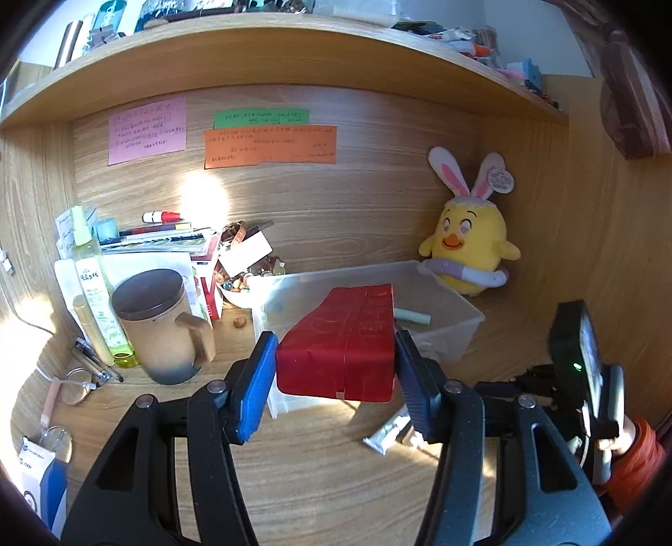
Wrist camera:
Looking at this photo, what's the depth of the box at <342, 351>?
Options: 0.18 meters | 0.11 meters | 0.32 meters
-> 0.11 meters
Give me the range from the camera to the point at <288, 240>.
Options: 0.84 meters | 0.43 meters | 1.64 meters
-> 0.43 meters
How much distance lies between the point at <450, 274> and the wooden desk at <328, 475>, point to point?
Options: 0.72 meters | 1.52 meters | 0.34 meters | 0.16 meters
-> 0.34 meters
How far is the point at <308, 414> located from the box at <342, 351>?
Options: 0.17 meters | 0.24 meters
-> 0.17 meters
